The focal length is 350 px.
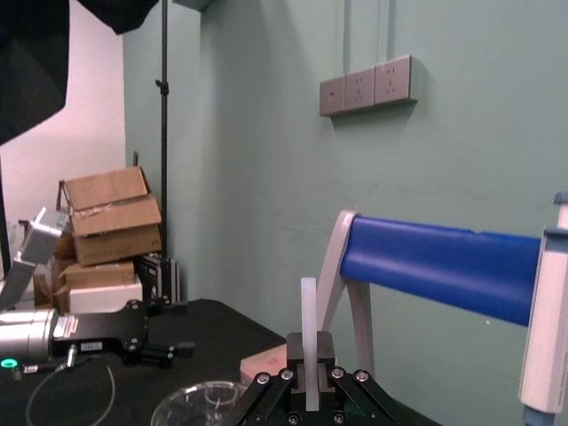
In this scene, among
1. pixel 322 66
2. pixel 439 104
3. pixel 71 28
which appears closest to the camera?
pixel 439 104

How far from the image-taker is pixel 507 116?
1.988 feet

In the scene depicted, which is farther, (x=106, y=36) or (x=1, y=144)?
(x=106, y=36)

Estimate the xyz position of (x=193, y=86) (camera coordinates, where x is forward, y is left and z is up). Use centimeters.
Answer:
(154.0, 41.8, 58.5)

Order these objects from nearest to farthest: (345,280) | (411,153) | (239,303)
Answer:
(345,280) → (411,153) → (239,303)

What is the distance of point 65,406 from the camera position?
0.458 metres

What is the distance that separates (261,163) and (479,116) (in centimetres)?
69.9

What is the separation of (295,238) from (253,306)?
362 millimetres

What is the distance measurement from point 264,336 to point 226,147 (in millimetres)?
850

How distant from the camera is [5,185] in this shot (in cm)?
206.0

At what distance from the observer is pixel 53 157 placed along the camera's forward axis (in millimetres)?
2183

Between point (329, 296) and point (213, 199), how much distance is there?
1.144 m

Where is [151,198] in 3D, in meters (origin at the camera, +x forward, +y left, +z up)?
(1.792, 0.700, 0.104)

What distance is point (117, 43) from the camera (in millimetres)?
2320

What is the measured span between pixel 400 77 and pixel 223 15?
89.6cm

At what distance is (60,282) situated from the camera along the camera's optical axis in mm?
1670

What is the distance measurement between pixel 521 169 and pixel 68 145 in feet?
8.072

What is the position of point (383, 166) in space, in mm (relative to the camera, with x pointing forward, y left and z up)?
(806, -222, 121)

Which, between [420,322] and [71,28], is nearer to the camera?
[420,322]

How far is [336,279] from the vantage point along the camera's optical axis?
0.387m

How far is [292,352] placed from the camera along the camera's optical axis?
154 mm

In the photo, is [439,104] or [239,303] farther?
[239,303]

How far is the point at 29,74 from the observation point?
42.22 inches
